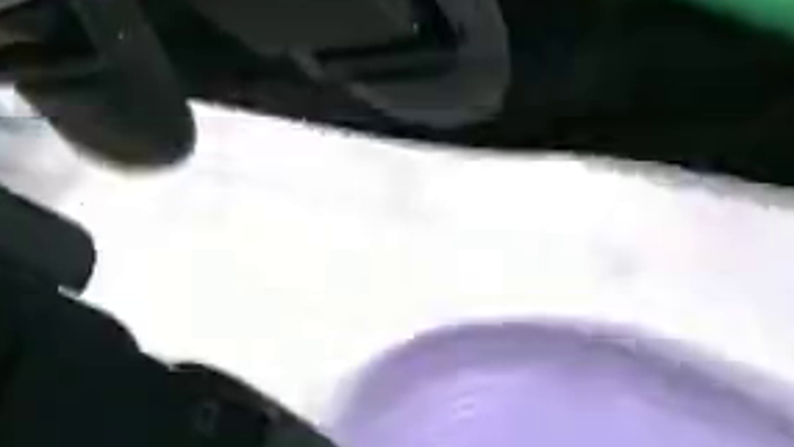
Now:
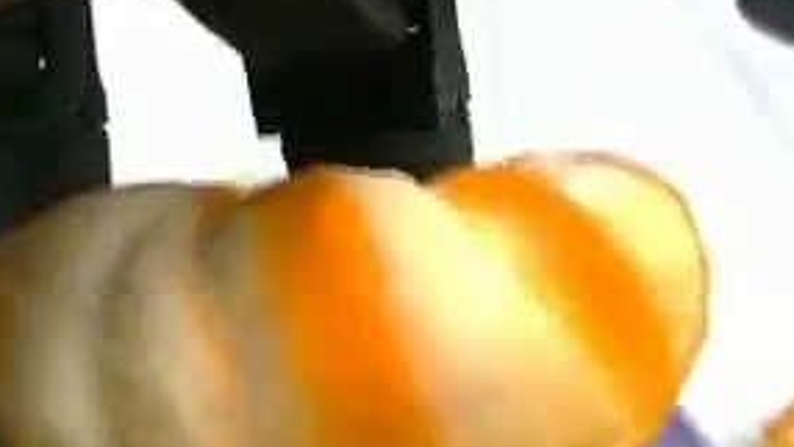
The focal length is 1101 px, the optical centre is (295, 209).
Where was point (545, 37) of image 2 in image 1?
[782, 282]
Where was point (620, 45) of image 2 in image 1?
out of view
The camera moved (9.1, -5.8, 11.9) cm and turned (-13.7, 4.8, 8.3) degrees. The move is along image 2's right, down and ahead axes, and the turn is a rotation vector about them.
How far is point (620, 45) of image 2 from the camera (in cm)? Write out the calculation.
Same point in image 1: out of view, so can't triangulate
Depth by eye ≈ 43.3 cm
